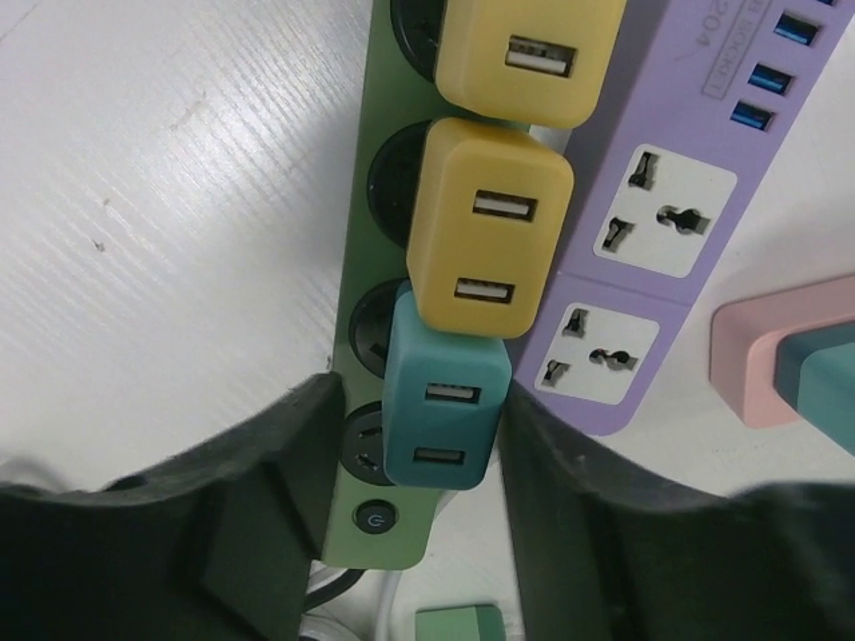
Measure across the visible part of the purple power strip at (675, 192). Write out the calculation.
Physical size ≈ 5.5 cm
Opposite edges: (572, 136), (735, 225)
Apparent size = √((735 - 572)² + (225 - 136)²) = 186 px
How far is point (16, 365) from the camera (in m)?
0.188
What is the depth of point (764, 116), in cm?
14.2
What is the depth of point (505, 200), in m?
0.100
